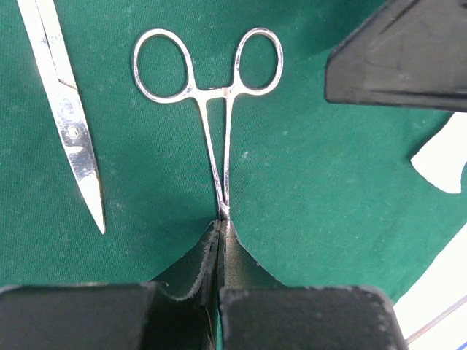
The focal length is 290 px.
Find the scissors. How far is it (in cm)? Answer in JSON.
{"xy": [38, 12], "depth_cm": 9.3}
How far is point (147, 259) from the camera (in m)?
0.144
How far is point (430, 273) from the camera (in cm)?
26.6
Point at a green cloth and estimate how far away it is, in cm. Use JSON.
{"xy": [333, 208], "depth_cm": 17.9}
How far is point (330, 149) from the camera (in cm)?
16.1
